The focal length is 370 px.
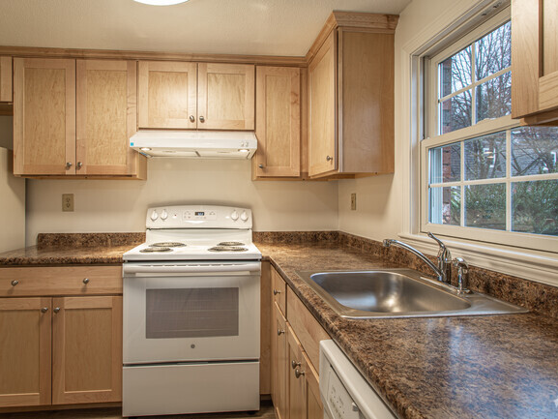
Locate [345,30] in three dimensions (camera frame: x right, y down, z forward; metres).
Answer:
(0.34, -0.92, 1.91)

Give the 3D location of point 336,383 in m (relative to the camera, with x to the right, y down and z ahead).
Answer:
(0.13, 0.40, 0.86)

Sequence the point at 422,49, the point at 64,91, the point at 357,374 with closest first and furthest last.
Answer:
the point at 357,374 → the point at 422,49 → the point at 64,91

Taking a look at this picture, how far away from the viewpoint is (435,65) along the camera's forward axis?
1.75 meters

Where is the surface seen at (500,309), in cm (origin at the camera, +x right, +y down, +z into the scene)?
(64, 29, 110)

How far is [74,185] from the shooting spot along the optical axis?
8.29 ft

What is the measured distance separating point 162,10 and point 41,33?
0.79 metres

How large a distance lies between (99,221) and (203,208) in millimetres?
741

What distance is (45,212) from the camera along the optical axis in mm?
2503

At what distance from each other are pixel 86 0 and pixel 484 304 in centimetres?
208

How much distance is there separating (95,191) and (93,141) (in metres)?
0.44

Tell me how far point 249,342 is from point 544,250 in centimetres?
146

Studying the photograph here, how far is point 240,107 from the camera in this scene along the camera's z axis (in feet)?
7.77

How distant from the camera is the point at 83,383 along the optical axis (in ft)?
6.50

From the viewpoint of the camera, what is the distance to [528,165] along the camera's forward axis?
1.24 meters

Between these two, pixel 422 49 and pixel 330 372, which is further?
pixel 422 49

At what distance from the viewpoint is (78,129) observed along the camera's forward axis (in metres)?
2.23

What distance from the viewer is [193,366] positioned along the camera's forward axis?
2.00m

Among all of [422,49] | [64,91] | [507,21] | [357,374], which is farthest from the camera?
[64,91]

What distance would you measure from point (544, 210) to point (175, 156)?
203 centimetres

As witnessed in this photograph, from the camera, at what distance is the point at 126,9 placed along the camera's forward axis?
179 centimetres

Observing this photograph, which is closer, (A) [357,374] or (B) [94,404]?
(A) [357,374]
